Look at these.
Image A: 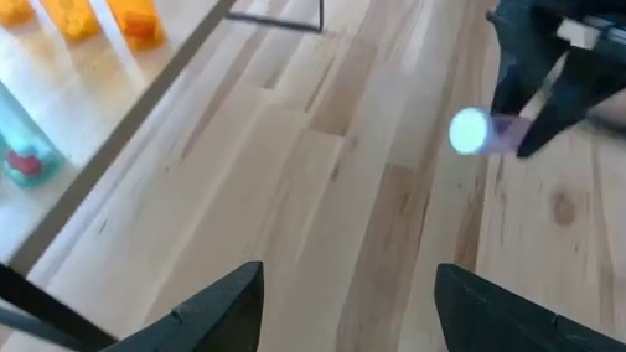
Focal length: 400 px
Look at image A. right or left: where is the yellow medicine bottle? left
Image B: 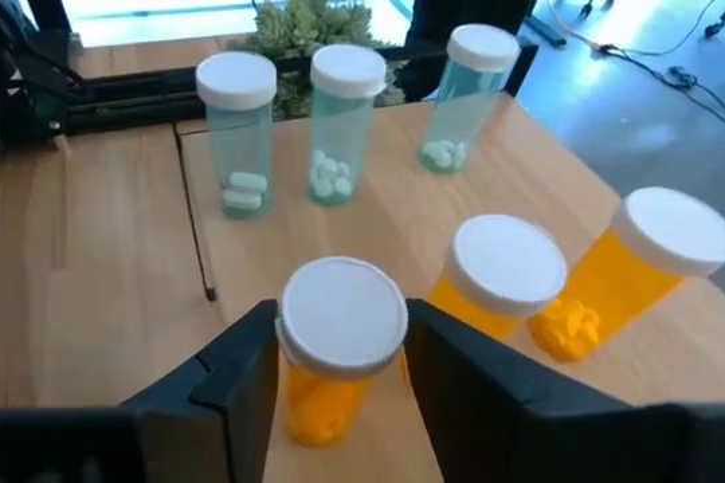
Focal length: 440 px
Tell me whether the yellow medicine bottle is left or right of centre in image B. right
